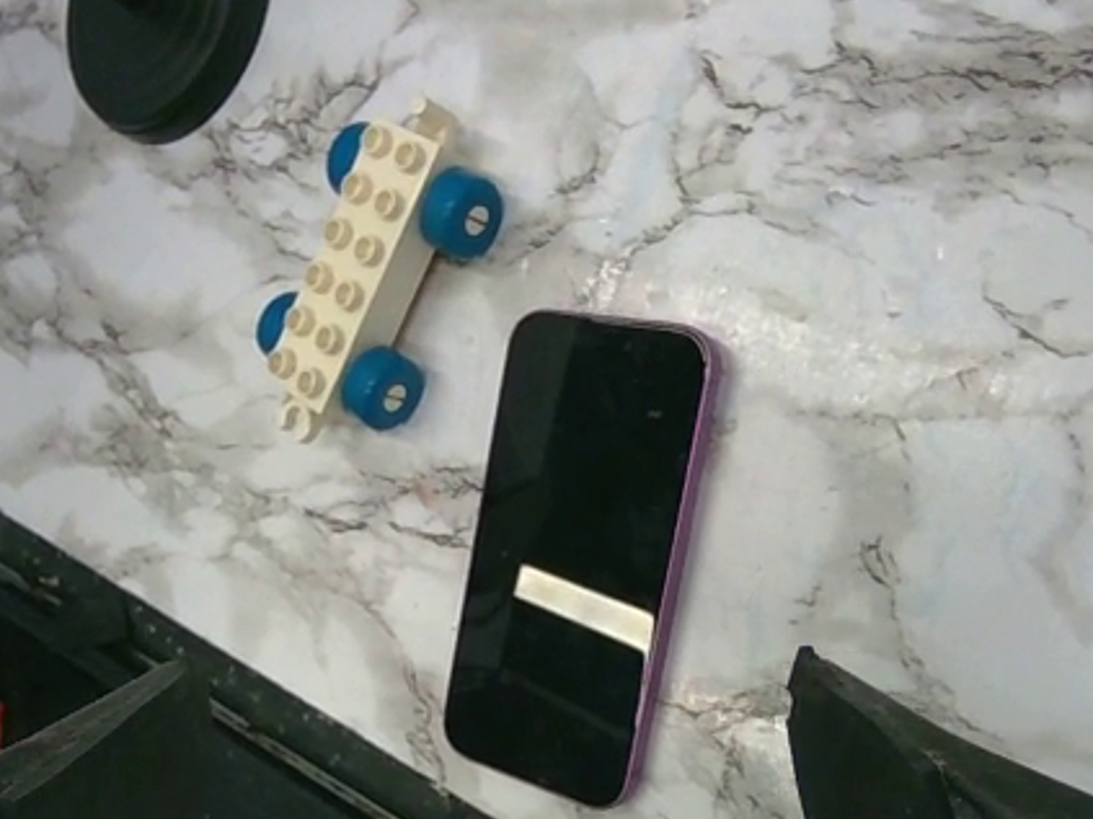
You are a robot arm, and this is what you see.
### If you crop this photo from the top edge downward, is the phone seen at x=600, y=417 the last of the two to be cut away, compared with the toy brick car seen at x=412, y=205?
yes

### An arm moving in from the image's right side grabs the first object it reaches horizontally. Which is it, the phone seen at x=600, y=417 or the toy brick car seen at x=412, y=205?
the phone

